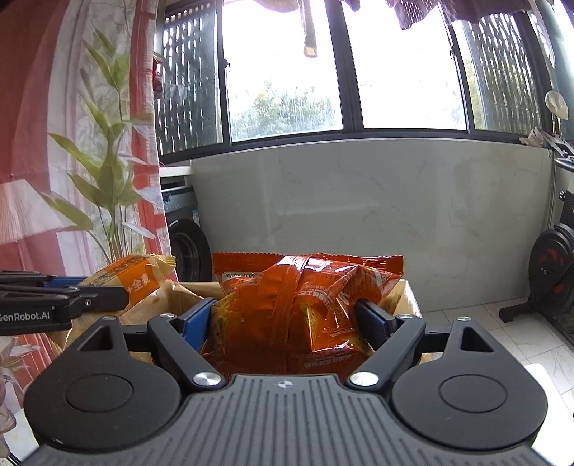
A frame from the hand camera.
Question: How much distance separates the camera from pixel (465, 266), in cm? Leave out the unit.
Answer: 130.7

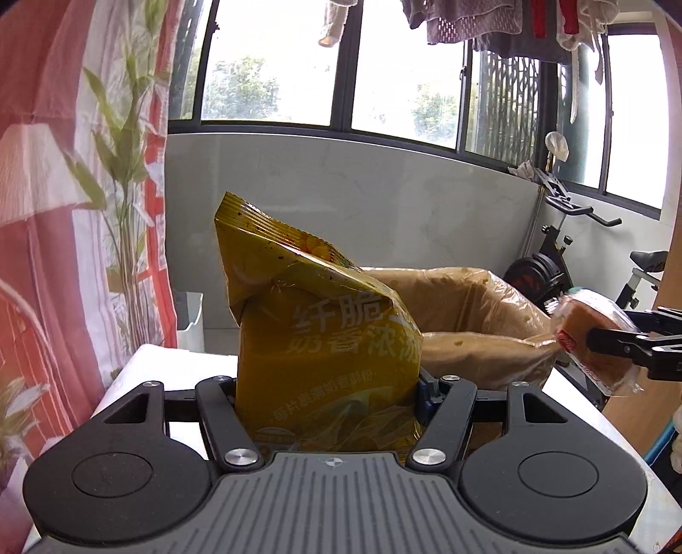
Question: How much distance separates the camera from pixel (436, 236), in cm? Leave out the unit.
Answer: 173.0

